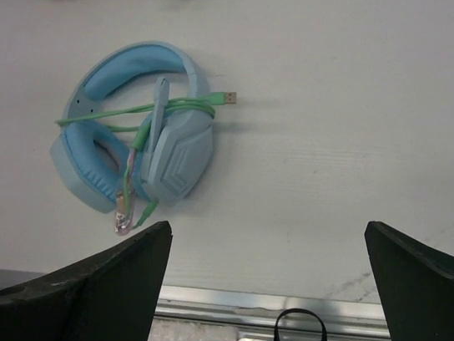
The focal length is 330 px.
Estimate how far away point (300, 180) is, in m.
0.40
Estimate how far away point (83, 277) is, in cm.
8.4
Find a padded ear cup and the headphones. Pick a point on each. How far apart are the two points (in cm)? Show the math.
Padded ear cup: pixel (86, 138), depth ≈ 34.9 cm
Headphones: pixel (168, 155), depth ≈ 33.0 cm
Gap across the image ≈ 9.6 cm
Depth gap = 34.9 - 33.0 = 1.9 cm
Total distance = √(gap across the image² + depth gap²) = √(9.6² + 1.9²) = 9.8 cm
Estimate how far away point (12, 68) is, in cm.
47.4
